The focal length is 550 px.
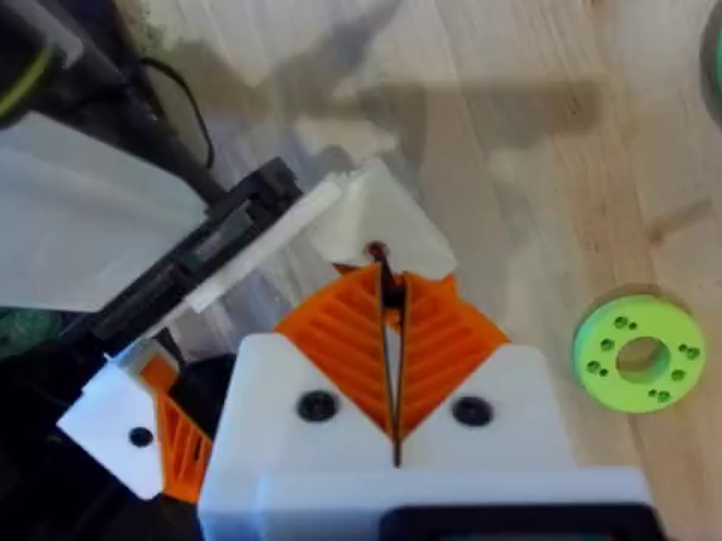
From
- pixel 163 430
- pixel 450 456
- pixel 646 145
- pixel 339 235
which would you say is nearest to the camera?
pixel 450 456

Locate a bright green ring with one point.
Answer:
(638, 353)

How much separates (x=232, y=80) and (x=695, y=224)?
0.332 m

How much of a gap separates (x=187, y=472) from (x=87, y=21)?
28.8cm

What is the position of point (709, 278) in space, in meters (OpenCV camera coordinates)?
(0.248, 0.006, 0.381)

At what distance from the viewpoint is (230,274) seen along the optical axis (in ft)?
0.663

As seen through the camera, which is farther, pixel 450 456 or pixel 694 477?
pixel 694 477

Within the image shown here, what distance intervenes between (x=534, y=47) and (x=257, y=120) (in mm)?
189

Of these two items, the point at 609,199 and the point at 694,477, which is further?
the point at 694,477

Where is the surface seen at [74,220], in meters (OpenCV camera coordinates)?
(-0.080, -0.014, 0.158)

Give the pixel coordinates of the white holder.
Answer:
(381, 211)

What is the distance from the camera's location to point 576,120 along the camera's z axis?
1.173 ft

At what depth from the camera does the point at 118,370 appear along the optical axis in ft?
0.762

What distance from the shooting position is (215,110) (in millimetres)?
380

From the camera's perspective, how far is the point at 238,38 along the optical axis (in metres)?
0.364

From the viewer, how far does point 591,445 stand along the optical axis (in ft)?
1.413

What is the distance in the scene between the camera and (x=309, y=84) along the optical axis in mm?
368

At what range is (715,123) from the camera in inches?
13.75

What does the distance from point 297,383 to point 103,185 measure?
3.04 inches

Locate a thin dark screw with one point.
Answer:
(379, 259)
